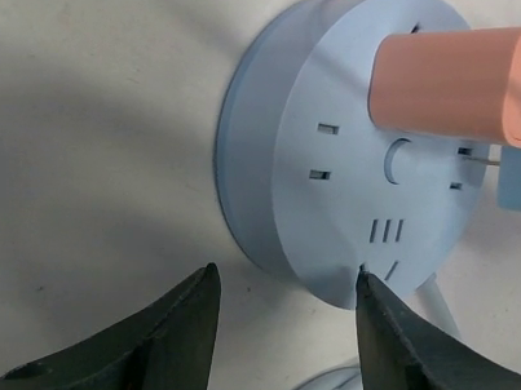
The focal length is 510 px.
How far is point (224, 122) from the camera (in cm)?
14.7
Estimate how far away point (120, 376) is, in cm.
7.4
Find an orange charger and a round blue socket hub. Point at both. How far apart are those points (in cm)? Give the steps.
Orange charger: at (476, 89), depth ~ 12.0 cm
Round blue socket hub: at (322, 165), depth ~ 14.2 cm
Offset across the image ~ 3.9 cm
Depth offset = 14.2 - 12.0 = 2.2 cm
Distance = sqrt(offset across the image**2 + depth offset**2) = sqrt(3.9**2 + 2.2**2) = 4.5 cm
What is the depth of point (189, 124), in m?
0.143
